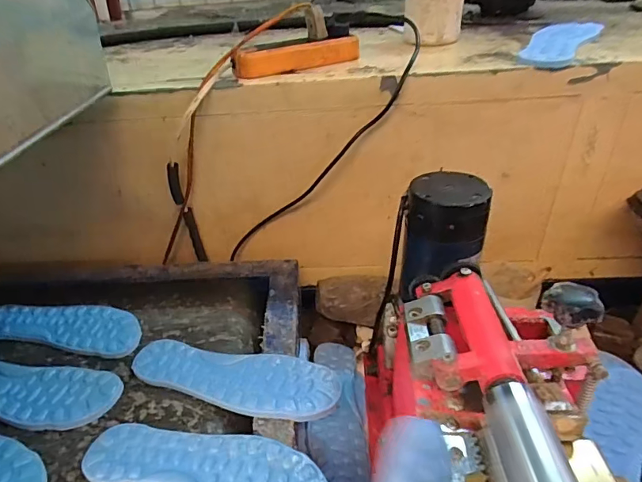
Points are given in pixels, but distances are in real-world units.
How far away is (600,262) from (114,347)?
739mm

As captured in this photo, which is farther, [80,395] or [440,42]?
[440,42]

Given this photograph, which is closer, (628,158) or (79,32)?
(79,32)

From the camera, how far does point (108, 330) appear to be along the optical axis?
0.585 metres

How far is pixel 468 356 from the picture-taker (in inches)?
14.73

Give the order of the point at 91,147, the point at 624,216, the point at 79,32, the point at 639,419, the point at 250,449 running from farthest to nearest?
the point at 624,216
the point at 91,147
the point at 639,419
the point at 79,32
the point at 250,449

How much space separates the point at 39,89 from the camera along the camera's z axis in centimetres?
41.8

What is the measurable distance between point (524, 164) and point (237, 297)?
0.448m

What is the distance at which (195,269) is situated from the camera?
2.306 feet

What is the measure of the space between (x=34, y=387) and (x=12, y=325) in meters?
0.136

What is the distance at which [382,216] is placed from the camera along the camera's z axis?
0.700m

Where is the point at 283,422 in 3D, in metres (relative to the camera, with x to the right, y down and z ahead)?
(-0.040, 0.190, 0.470)

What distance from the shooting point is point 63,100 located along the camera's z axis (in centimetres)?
45.7

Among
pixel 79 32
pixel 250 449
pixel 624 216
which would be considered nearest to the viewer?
pixel 250 449

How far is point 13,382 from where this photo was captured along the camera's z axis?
0.521 metres

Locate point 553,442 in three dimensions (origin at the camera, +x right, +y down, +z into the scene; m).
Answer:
(0.148, 0.129, 0.299)

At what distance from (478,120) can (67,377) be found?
2.012 feet

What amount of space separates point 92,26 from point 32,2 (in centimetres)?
12.3

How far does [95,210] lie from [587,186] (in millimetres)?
735

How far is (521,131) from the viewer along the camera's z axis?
2.021ft

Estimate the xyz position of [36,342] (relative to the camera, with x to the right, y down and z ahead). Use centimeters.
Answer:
(-38.2, 13.5, 57.6)

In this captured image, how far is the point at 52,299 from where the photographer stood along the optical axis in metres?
0.644

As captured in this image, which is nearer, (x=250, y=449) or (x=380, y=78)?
(x=250, y=449)
